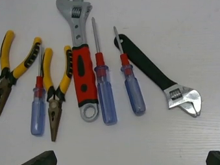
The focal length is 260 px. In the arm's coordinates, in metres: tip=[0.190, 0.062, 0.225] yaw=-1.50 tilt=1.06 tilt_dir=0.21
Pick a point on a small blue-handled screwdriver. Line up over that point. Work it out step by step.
Small blue-handled screwdriver: pixel (38, 117)
Where the gripper would land: (172, 163)
Offset right in the picture ≈ -0.219 m
Offset up in the picture ≈ 0.077 m
Picture right, in the arm's axes = (cos(yaw), sin(yaw)) = (cos(-1.50), sin(-1.50)) = (0.071, -0.997)
Picture up, in the arm's axes = (-sin(yaw), cos(yaw)) = (0.997, 0.071)
Move = offset right × picture right + offset up × picture up = -0.219 × (0.071, -0.997) + 0.077 × (0.997, 0.071) = (0.061, 0.224) m
Goal = tip + move = (0.190, 0.062) + (0.061, 0.224) = (0.251, 0.286) m
Length of the move = √(0.061² + 0.224²) = 0.232 m
Lined up before moving (within 0.02 m)? 0.232 ≥ 0.02, so no
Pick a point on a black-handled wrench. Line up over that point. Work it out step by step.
Black-handled wrench: pixel (146, 65)
Where the gripper would land: (172, 163)
Offset right in the picture ≈ -0.032 m
Offset up in the picture ≈ 0.151 m
Picture right, in the arm's axes = (cos(yaw), sin(yaw)) = (cos(-1.50), sin(-1.50)) = (0.071, -0.997)
Picture up, in the arm's axes = (-sin(yaw), cos(yaw)) = (0.997, 0.071)
Move = offset right × picture right + offset up × picture up = -0.032 × (0.071, -0.997) + 0.151 × (0.997, 0.071) = (0.148, 0.043) m
Goal = tip + move = (0.190, 0.062) + (0.148, 0.043) = (0.338, 0.105) m
Length of the move = √(0.148² + 0.043²) = 0.154 m
Lined up before moving (within 0.02 m)? 0.154 ≥ 0.02, so no
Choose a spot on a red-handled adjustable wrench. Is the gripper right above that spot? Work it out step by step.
Red-handled adjustable wrench: pixel (84, 75)
Where the gripper would land: (172, 163)
Offset right in the picture ≈ -0.136 m
Offset up in the picture ≈ 0.142 m
Picture right, in the arm's axes = (cos(yaw), sin(yaw)) = (cos(-1.50), sin(-1.50)) = (0.071, -0.997)
Picture up, in the arm's axes = (-sin(yaw), cos(yaw)) = (0.997, 0.071)
Move = offset right × picture right + offset up × picture up = -0.136 × (0.071, -0.997) + 0.142 × (0.997, 0.071) = (0.132, 0.146) m
Goal = tip + move = (0.190, 0.062) + (0.132, 0.146) = (0.322, 0.208) m
Length of the move = √(0.132² + 0.146²) = 0.197 m
Lined up (within 0.02 m)? 0.197 ≥ 0.02, so no
